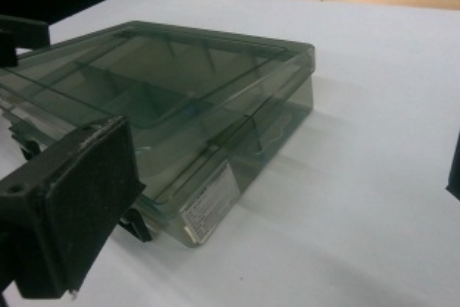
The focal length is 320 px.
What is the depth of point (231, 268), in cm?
15.2
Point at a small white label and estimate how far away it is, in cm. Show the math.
Position in the image: (215, 200)
Opposite edges: (186, 233), (234, 177)
Size in pixels = √((234 - 186)² + (233 - 177)²) = 74 px
Actual size ≈ 3.7 cm
Depth = focal length · actual size / size in pixels = 320 · 3.7 / 74 = 16.0 cm
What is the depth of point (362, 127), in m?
0.21
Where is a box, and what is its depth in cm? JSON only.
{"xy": [209, 88], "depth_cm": 20.3}
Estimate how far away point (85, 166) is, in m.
0.07
